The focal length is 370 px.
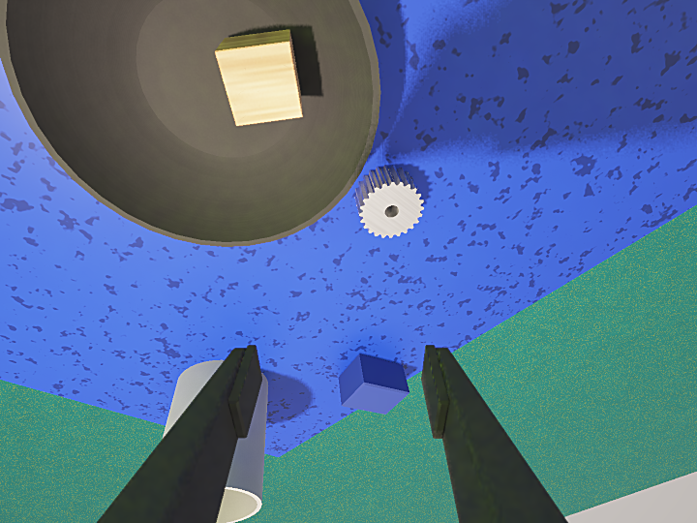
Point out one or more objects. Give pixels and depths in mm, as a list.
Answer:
- bowl (173, 115): 175 mm
- block (260, 76): 142 mm
- gear (385, 194): 197 mm

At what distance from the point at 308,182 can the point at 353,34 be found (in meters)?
0.069

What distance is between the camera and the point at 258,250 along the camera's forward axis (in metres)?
0.236

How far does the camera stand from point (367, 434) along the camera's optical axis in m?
2.036

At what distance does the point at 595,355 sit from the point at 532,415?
0.552 meters

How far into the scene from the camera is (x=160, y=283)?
0.799ft

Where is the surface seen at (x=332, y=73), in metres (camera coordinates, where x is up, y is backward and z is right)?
(0.081, -0.161, -0.007)

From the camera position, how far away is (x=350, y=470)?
2.321 metres

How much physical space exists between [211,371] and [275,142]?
193mm

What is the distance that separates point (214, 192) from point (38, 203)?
3.87 inches

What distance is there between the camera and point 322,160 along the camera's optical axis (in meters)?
0.181

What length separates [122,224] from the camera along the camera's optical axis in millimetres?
213

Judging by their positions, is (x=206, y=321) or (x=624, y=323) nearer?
(x=206, y=321)

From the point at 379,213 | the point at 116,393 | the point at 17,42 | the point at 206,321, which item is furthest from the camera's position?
the point at 116,393

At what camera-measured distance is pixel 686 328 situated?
172.5cm

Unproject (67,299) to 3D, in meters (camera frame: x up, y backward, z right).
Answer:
(-0.025, -0.243, -0.184)

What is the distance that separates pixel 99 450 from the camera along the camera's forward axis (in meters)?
1.820

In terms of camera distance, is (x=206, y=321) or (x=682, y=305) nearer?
(x=206, y=321)
